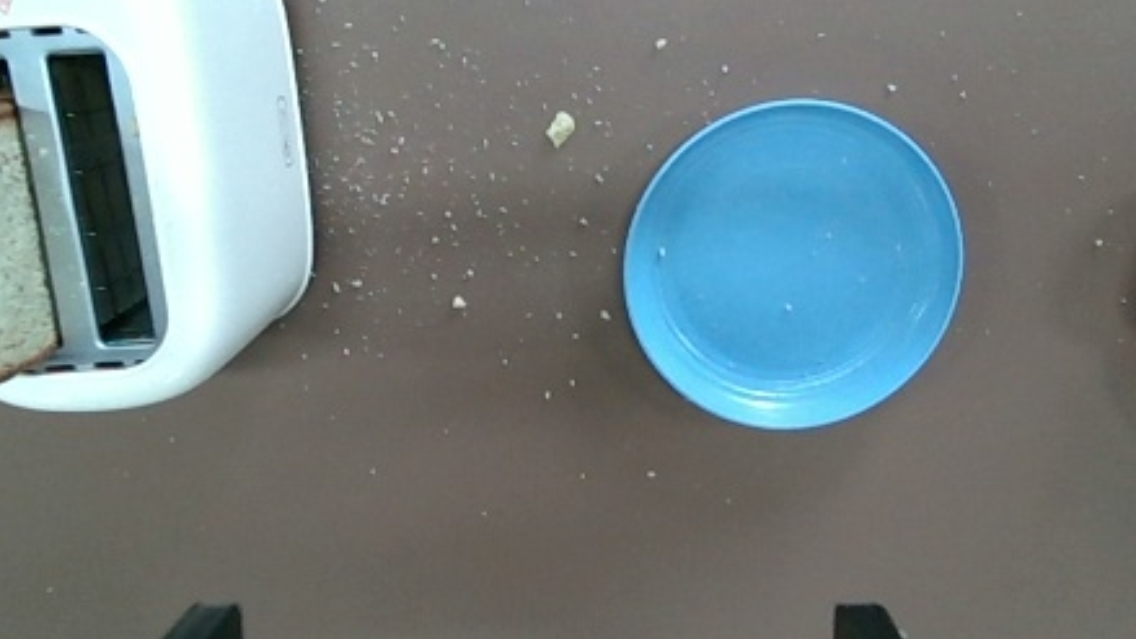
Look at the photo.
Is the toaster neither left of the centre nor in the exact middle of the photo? no
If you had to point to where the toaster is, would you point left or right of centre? left
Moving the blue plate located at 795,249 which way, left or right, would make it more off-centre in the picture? right
